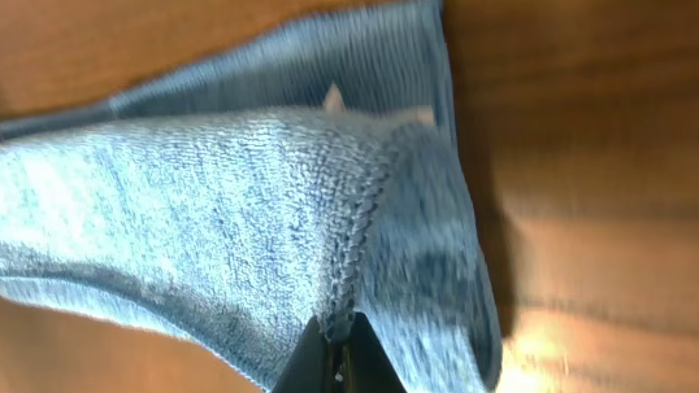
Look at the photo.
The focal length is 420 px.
1. What is the distance between the camera and the spot at (617, 95)? (in cm)
Approx. 9.7 cm
2. What is the distance between the camera and the spot at (57, 61)? (in cm)
Approx. 19.8 cm
3. What is the distance between the camera and the spot at (78, 11)? (in cm)
Approx. 18.0 cm
